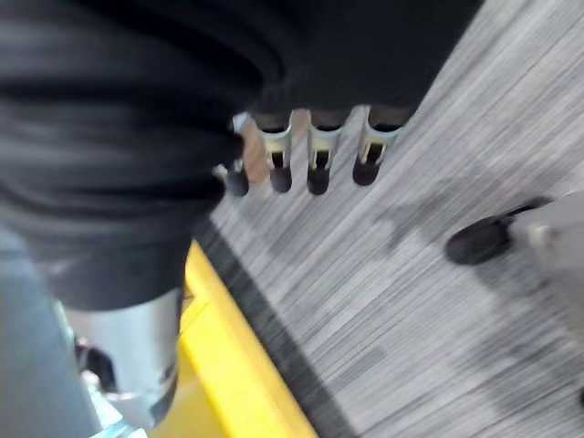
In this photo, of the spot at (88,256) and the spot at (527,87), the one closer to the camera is the spot at (88,256).
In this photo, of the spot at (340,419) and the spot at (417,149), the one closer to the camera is the spot at (417,149).
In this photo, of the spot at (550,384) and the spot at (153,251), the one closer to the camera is the spot at (153,251).
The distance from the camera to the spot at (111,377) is 10.1 centimetres.
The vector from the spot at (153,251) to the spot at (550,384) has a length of 72.1 centimetres.
